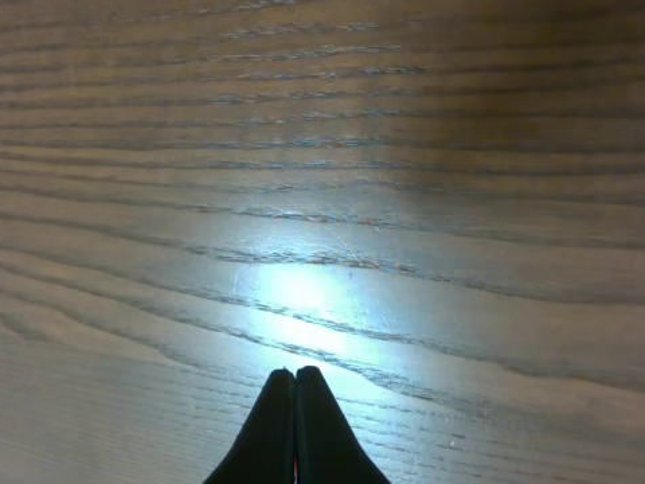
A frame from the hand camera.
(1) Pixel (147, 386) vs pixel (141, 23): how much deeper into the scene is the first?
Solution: ~0.060 m
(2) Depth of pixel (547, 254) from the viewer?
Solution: ~0.123 m
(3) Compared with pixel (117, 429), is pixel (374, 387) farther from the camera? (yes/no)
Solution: No
